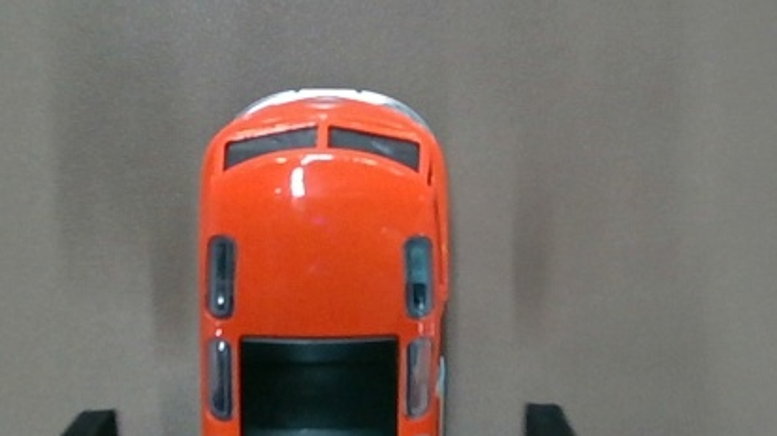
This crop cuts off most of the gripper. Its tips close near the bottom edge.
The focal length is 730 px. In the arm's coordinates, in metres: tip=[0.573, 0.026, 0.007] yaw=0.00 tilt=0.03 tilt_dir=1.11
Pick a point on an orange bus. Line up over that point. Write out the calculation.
Orange bus: at (324, 181)
Where the gripper would land: (325, 426)
Error right in the picture ≈ 0.003 m
Error up in the picture ≈ 0.059 m
Picture right, in the arm's axes = (cos(yaw), sin(yaw)) = (cos(0.00), sin(0.00)) = (1.000, 0.000)
Picture up, in the arm's axes = (-sin(yaw), cos(yaw)) = (0.000, 1.000)
Move = error right · picture right + error up · picture up = 0.003 · (1.000, 0.000) + 0.059 · (0.000, 1.000) = (0.003, 0.059) m
Target = tip + move = (0.573, 0.026) + (0.003, 0.059) = (0.576, 0.085) m
Distance to move = √(0.003² + 0.059²) = 0.059 m
Lined up before moving (within 0.02 m)? 0.059 ≥ 0.02, so no
